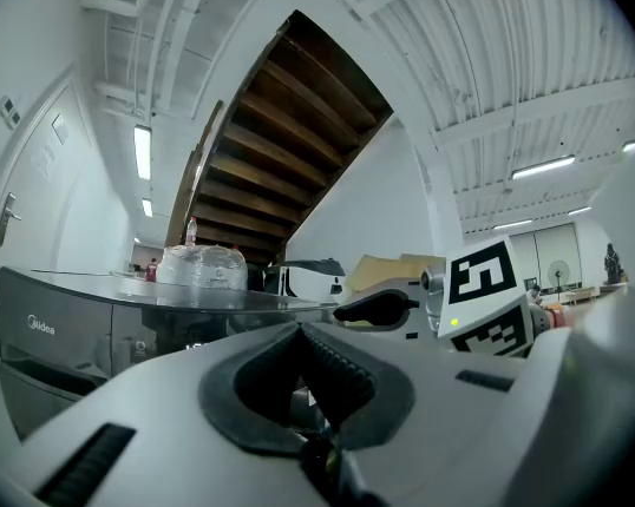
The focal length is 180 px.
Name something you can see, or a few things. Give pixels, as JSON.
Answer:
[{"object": "clear plastic container", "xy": [197, 268]}]

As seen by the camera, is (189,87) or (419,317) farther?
(189,87)

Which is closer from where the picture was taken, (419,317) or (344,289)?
(419,317)

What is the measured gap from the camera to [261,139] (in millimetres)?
1260

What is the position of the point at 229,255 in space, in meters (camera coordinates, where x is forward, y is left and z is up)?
(1.055, 0.559, -0.018)

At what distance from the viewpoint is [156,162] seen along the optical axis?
186.2 centimetres

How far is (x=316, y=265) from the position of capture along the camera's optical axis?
136.9 centimetres

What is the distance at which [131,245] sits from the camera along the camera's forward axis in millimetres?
2904

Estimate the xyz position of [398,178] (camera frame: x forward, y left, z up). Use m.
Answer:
(1.473, -0.741, 0.660)

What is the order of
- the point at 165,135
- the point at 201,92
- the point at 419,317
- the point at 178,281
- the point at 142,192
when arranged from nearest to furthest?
the point at 419,317 → the point at 178,281 → the point at 201,92 → the point at 165,135 → the point at 142,192

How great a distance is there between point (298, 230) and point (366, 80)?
1749 mm

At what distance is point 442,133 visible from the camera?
1660 millimetres

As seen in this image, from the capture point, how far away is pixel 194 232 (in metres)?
1.069

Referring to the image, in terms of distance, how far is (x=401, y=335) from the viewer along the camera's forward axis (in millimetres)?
170

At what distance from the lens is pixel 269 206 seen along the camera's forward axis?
181.5 cm

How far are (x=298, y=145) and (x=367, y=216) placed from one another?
91.7 centimetres

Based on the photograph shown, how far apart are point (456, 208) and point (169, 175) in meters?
4.202

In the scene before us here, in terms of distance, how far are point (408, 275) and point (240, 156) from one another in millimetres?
1527
